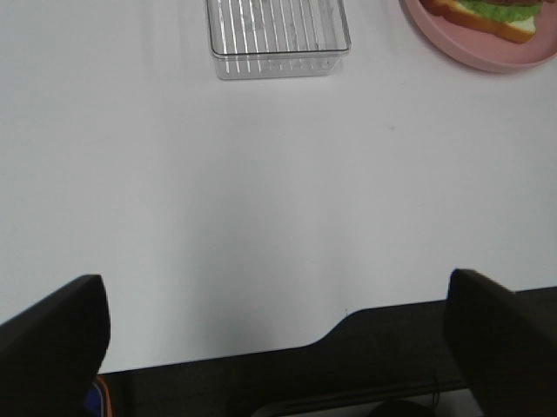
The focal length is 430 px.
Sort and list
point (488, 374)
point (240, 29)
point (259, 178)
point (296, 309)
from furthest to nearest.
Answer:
point (240, 29), point (259, 178), point (296, 309), point (488, 374)

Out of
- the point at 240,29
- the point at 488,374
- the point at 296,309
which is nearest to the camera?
the point at 488,374

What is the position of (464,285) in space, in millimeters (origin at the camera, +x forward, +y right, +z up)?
(111, 48, -25)

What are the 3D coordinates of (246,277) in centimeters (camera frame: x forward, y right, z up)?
(38.2, -2.7, -7.9)

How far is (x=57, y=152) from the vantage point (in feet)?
1.286

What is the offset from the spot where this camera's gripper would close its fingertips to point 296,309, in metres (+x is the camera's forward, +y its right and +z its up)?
(0.259, 0.017, -0.075)

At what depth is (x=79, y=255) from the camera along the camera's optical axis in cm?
36.9

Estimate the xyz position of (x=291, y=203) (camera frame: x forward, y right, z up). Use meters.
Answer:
(0.409, 0.014, -0.014)

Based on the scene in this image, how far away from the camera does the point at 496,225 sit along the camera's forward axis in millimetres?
431

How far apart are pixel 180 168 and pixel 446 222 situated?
0.264 meters

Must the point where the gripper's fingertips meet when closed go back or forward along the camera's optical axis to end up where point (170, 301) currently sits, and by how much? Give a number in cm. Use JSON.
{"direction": "forward", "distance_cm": 24.6}

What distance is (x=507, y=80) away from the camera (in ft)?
1.589

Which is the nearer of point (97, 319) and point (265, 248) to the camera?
point (97, 319)

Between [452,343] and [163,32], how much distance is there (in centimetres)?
41.5

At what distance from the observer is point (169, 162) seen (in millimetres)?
404

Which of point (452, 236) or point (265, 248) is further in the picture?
point (452, 236)

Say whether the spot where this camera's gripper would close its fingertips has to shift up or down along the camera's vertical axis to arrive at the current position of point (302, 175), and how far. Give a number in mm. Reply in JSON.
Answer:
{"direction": "up", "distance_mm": 45}

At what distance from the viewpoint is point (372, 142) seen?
1.444 feet

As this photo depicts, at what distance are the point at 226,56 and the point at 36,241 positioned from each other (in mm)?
231

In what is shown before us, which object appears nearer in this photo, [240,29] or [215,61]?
[215,61]

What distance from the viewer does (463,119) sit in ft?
1.517

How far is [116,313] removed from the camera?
359mm

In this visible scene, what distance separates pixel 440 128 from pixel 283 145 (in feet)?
0.560

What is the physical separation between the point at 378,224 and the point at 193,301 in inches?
7.32

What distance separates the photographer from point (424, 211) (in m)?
0.425

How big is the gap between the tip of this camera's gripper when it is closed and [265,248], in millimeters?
273

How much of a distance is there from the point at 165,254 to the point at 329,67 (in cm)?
24.5
